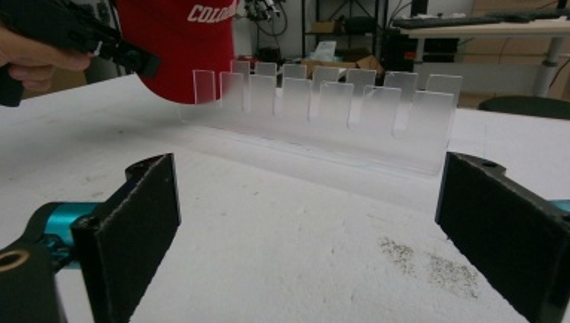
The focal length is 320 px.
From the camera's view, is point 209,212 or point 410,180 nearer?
point 209,212

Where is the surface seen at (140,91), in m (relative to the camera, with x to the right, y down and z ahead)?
(-0.249, -0.121, 0.545)

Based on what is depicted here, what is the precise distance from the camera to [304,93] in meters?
0.290

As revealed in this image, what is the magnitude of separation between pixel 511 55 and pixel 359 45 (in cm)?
141.2

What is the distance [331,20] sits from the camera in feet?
10.585

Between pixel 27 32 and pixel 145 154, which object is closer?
pixel 27 32

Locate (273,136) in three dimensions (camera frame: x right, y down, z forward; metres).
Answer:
(-0.012, -0.026, 0.331)

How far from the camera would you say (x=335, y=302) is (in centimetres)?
15.8

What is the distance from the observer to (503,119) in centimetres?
36.7

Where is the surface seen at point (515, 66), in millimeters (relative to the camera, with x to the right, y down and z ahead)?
(1106, -458, 1574)

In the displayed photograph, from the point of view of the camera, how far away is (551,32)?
1.141m

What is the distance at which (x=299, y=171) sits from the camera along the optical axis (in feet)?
0.904

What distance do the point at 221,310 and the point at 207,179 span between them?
0.428 feet

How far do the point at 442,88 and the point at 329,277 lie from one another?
0.653ft

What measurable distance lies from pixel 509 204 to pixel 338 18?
3367 mm

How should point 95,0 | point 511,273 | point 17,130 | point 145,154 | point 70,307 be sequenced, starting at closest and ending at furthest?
point 511,273, point 70,307, point 145,154, point 17,130, point 95,0

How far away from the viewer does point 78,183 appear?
0.881 ft

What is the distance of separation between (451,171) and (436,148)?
0.548 feet

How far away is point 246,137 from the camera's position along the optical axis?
34.5 centimetres

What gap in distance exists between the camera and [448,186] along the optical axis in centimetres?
9.9

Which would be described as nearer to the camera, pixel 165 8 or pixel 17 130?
pixel 165 8

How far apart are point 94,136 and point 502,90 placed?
184.9cm

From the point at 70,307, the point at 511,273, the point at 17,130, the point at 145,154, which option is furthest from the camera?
the point at 17,130
